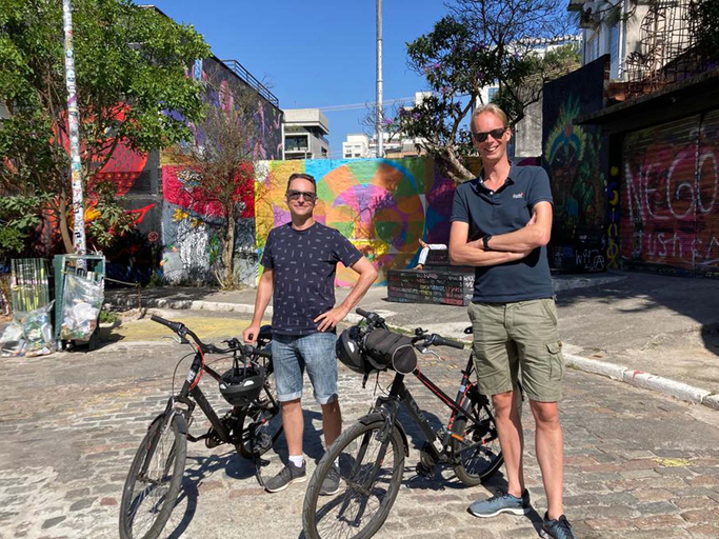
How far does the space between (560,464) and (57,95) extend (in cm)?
1109

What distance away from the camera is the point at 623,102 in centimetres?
1144

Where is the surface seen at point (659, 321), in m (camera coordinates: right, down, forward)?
(4.27, 0.74, 7.64)

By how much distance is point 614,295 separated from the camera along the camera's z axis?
975 cm

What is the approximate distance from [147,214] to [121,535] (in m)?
15.2

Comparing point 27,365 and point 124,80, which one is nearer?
point 27,365

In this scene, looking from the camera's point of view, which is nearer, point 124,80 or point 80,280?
point 80,280

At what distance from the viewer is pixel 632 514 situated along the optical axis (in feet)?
10.2

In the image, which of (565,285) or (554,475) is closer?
(554,475)

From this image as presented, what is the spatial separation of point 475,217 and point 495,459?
165 cm

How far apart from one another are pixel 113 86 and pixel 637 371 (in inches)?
389

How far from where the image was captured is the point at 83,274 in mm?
8259

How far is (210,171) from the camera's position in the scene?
1523cm

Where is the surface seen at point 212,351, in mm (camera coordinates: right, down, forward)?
(-857, 475, 3171)

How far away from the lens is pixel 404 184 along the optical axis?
52.9 feet

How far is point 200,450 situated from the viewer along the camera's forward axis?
418 centimetres

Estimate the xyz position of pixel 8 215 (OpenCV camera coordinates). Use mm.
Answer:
(-6925, -1072, 10837)

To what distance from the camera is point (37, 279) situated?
8468 millimetres

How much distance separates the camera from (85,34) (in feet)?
32.2

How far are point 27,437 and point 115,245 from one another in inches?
512

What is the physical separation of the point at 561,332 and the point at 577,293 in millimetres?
2770

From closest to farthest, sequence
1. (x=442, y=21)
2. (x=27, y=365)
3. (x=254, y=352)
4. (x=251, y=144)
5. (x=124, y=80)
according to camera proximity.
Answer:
1. (x=254, y=352)
2. (x=27, y=365)
3. (x=124, y=80)
4. (x=442, y=21)
5. (x=251, y=144)

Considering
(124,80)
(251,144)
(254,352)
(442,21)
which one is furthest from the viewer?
(251,144)
